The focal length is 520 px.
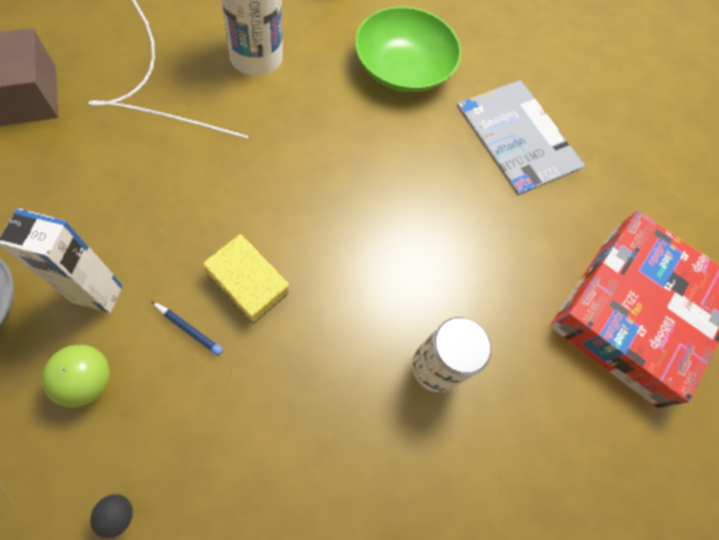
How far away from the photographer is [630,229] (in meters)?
0.733

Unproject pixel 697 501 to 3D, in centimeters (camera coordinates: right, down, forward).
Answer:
(41.3, 28.2, 67.1)

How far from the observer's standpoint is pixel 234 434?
24.96 inches

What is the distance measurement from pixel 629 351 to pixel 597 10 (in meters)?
0.677

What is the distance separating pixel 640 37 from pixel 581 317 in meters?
0.618

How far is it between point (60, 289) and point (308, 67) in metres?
0.513

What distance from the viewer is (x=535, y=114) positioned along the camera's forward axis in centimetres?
85.6

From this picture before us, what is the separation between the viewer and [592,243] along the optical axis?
789 mm

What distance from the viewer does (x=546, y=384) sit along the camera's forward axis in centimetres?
70.2

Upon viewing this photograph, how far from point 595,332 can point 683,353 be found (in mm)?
111

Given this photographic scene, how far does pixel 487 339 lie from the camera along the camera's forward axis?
586 millimetres

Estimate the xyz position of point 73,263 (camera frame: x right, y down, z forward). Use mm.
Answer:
(-305, -7, 543)

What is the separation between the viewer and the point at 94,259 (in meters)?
0.585

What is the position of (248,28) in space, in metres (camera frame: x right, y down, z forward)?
(-0.163, -0.355, 0.742)

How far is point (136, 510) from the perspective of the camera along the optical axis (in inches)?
23.35

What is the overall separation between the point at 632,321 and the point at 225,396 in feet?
1.713

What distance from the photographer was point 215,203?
74.2cm
